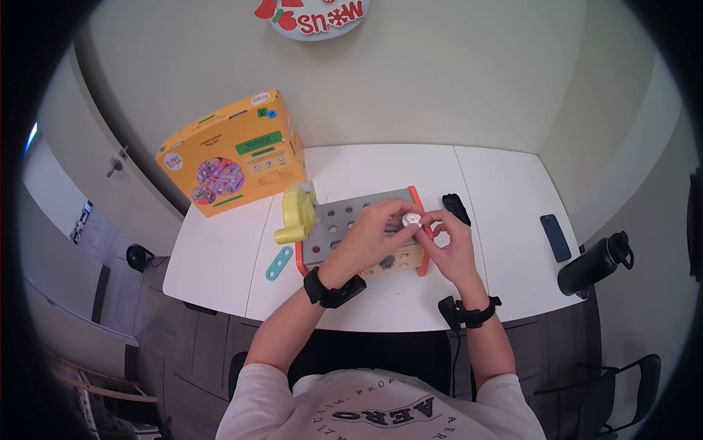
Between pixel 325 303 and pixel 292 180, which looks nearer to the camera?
pixel 325 303

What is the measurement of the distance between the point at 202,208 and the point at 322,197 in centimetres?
42.3

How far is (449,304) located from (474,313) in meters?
0.060

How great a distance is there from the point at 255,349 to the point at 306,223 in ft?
0.737

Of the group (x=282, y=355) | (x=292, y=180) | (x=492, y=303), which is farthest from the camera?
(x=292, y=180)

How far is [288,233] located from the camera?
0.255m

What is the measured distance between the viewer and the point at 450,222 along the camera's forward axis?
0.319m

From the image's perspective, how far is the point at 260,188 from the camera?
2.112ft

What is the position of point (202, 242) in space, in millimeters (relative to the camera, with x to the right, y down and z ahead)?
(-519, 60, 595)

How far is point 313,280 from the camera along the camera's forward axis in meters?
0.311

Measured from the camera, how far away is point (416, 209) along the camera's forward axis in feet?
1.123

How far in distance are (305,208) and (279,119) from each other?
1.022 feet

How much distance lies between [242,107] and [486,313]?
663 mm

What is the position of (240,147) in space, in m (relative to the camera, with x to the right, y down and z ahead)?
(-0.319, -0.202, 0.506)

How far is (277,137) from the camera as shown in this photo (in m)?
0.519

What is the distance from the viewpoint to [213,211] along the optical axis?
2.120 ft

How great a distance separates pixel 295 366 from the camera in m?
0.519

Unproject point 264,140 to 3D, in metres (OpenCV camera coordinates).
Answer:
(-0.252, -0.216, 0.514)

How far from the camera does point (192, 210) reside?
2.236 ft

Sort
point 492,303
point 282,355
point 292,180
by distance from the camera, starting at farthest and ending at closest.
point 292,180 > point 492,303 > point 282,355

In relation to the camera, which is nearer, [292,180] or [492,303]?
[492,303]

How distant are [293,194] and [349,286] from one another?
0.168 m
